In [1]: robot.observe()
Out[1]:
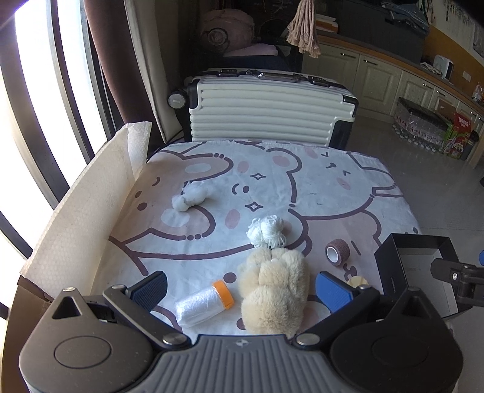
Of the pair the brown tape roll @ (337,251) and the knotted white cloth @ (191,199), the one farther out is the knotted white cloth.
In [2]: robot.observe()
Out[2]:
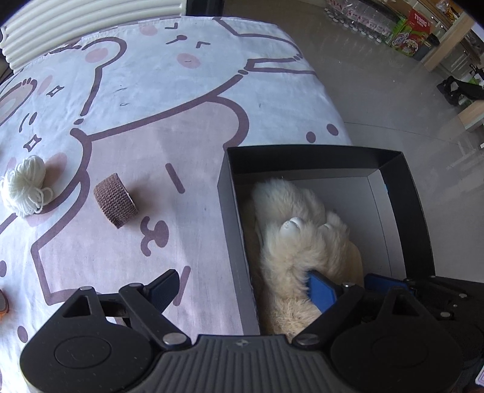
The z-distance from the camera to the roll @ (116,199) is 159 millimeters.
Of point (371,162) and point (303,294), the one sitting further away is point (371,162).
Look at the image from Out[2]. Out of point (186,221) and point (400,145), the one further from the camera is point (400,145).
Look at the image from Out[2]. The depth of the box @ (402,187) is 205 millimeters.
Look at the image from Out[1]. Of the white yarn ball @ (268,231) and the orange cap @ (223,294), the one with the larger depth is the white yarn ball.
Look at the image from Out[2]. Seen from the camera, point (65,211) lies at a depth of 183 millimeters.
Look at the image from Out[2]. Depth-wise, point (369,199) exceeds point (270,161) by 66 millimeters.
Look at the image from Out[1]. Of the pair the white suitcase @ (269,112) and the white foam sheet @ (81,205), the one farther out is the white suitcase.
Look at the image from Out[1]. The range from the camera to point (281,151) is 604 millimeters.
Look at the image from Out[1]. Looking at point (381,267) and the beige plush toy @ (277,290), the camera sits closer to the beige plush toy @ (277,290).
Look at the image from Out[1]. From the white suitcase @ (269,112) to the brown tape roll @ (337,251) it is 416 millimeters.
